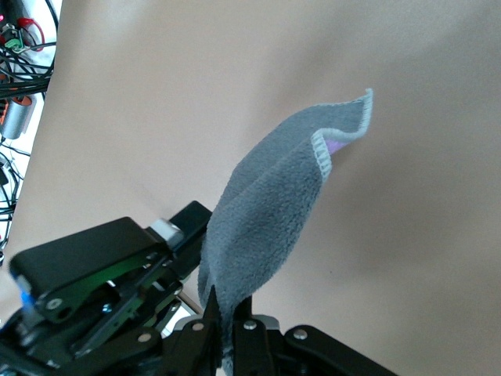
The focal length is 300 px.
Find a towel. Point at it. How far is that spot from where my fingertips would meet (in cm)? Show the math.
Where the fingertips would meet: pixel (232, 299), depth ≈ 16.4 cm
Towel: pixel (261, 211), depth ≈ 14.0 cm
Forward = object depth − fingertip depth = 14.0 − 16.4 = -2.4 cm
Right of the fingertips ≈ 1.5 cm
Down from the fingertips ≈ -4.9 cm
Total distance = √(forward² + right² + down²) = √((-2.4)² + 1.5² + (-4.9)²) = 5.7 cm
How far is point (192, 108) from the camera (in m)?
0.40
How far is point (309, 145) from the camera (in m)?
0.14
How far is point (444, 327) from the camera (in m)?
0.35
